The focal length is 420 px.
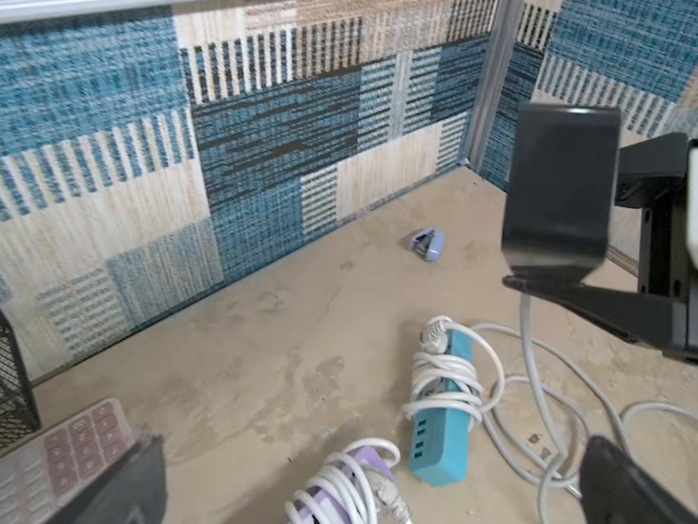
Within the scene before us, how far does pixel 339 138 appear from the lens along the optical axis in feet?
2.018

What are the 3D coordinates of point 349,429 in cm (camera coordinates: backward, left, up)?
(-48.1, -0.2, -16.9)

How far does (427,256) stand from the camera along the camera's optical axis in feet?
2.130

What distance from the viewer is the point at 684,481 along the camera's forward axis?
1.504 ft

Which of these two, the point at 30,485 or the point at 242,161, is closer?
the point at 30,485

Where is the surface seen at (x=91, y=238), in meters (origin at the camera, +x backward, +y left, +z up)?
(-0.453, 0.264, 0.025)

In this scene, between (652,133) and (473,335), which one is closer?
(473,335)

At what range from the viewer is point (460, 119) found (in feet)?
2.575

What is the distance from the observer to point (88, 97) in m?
0.376

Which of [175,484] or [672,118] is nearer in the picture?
[175,484]

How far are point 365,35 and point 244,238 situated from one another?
12.22 inches

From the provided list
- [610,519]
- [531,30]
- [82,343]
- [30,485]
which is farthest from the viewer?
[531,30]

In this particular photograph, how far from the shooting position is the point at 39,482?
0.430 m

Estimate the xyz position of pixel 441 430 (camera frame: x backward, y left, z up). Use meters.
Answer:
(-0.422, -0.091, -0.152)

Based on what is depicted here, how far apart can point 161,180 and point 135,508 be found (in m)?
0.434

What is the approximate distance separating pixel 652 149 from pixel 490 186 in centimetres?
63.6

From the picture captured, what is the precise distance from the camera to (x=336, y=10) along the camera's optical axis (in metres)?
0.494

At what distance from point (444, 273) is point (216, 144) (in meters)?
0.366

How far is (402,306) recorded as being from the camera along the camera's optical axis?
0.594 m

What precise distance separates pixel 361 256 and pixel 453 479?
0.323m

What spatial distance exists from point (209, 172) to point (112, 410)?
0.263m

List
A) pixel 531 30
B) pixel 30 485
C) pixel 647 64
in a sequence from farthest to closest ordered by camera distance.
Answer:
pixel 531 30 > pixel 647 64 > pixel 30 485

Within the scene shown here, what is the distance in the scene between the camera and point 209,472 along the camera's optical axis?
451mm
